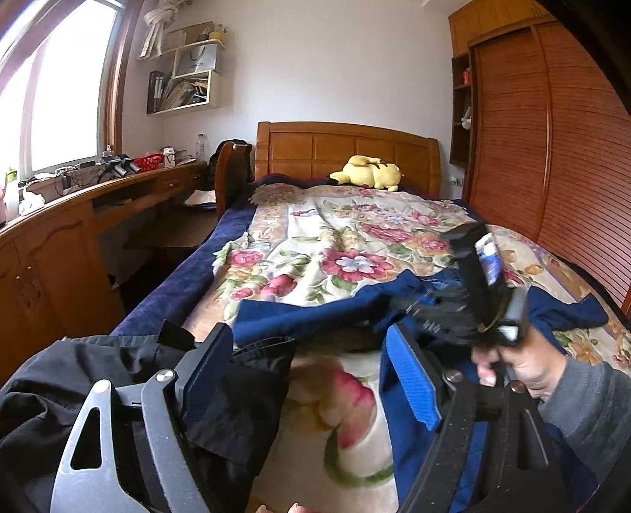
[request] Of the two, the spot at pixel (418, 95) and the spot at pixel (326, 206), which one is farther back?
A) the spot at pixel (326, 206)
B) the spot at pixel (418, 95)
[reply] B
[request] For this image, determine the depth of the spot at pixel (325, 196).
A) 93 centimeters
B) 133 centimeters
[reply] B
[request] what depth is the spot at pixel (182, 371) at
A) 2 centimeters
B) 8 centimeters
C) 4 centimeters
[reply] B
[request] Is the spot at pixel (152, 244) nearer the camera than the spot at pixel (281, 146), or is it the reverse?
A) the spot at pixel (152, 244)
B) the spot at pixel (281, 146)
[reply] A
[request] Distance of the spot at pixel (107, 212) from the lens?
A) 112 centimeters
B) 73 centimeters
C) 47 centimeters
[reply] B
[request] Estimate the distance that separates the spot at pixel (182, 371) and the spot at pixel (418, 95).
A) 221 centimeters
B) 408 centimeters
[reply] A
